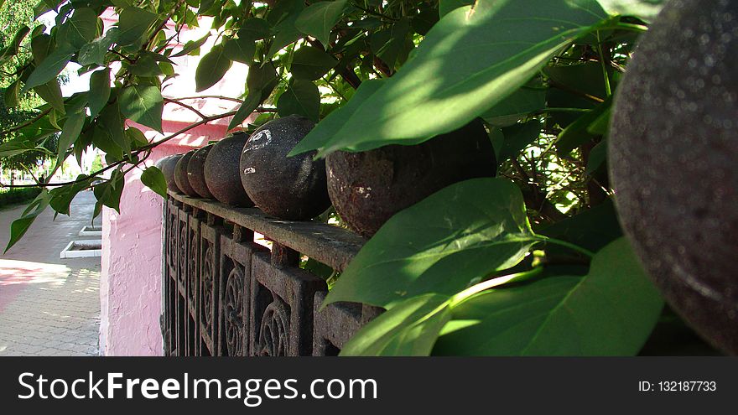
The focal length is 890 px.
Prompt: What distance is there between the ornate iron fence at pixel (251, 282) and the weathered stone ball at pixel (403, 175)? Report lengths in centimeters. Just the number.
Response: 52.0

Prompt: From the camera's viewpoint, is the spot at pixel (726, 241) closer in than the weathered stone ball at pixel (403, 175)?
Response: Yes.

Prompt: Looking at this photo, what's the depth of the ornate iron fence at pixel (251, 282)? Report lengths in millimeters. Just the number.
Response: 1304

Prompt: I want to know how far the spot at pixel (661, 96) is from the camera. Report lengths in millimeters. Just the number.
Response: 536

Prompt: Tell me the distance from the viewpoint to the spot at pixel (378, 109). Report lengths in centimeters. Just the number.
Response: 59.7

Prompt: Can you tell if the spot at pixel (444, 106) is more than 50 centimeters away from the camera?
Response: Yes.

